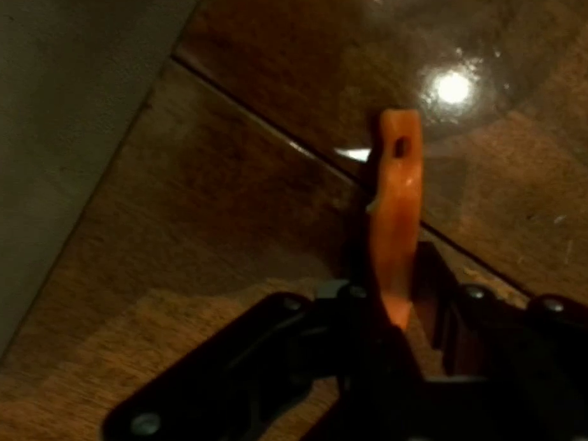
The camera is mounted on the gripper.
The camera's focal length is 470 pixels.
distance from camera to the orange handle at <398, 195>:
148 millimeters
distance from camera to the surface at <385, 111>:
147 millimeters
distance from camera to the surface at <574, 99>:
159 millimeters
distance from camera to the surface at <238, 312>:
172 millimeters
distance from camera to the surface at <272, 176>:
154 millimeters
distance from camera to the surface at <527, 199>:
171 millimeters
